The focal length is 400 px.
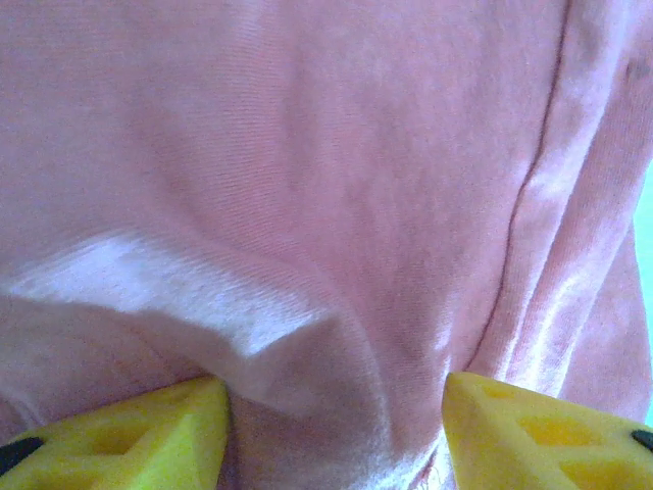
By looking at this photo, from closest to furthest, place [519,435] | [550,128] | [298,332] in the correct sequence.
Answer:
[519,435], [298,332], [550,128]

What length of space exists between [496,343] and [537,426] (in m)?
0.046

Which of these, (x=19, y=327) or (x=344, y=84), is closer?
(x=19, y=327)

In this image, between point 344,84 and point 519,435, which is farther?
point 344,84

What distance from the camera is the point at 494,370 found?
0.115 m

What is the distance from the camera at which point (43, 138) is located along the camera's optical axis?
69 millimetres

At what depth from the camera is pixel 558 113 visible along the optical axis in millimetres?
112

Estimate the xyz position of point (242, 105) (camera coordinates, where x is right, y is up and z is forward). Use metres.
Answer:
(-0.017, 0.028, 0.082)

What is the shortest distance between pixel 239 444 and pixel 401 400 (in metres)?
0.040

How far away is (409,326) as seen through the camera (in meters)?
0.103

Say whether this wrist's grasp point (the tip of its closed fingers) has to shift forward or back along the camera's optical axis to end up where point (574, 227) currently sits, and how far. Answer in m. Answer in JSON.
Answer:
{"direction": "forward", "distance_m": 0.029}

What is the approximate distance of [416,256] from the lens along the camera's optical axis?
10.4 centimetres

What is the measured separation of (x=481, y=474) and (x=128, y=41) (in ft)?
0.336

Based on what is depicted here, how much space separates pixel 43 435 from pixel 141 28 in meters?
0.073

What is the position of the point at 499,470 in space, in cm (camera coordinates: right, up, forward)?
(2.8, -3.7, 6.4)

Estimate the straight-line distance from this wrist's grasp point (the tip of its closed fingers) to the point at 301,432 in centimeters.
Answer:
1.1

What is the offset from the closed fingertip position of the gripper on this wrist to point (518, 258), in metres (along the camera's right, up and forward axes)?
(0.054, 0.031, 0.021)

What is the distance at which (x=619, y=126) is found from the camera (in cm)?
12.1

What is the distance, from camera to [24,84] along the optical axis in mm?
68

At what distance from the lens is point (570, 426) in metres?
0.069

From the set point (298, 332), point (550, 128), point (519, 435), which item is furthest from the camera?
point (550, 128)

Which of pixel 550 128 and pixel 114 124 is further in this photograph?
pixel 550 128

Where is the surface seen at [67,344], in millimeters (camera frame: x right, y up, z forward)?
(-50, -19, 76)

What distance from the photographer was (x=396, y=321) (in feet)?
0.338

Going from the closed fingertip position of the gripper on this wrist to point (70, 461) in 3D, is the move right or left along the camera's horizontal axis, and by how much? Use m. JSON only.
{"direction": "left", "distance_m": 0.040}
